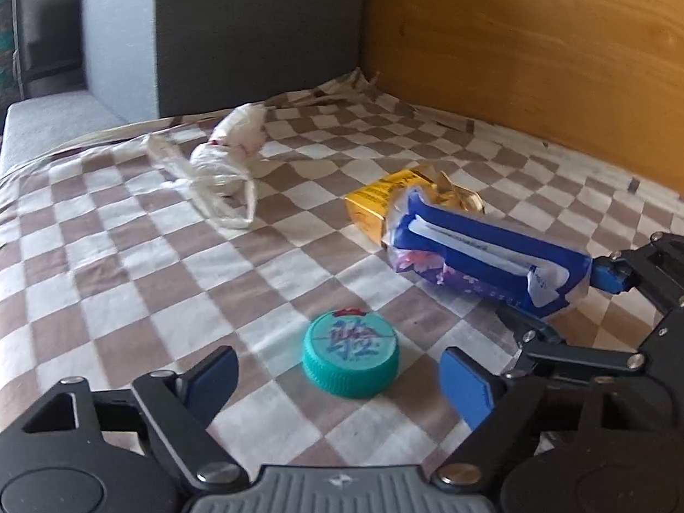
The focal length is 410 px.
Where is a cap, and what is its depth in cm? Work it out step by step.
Position in the image: (350, 361)
Edge pixels: (301, 354), (400, 354)
Size in pixels = 400 - 301 = 99 px
Actual size ≈ 4.7 cm
Distance = focal length · actual size / size in pixels = 410 · 4.7 / 99 = 19.5 cm
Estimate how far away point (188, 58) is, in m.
0.444
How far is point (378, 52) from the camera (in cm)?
61.8
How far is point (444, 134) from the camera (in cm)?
52.6
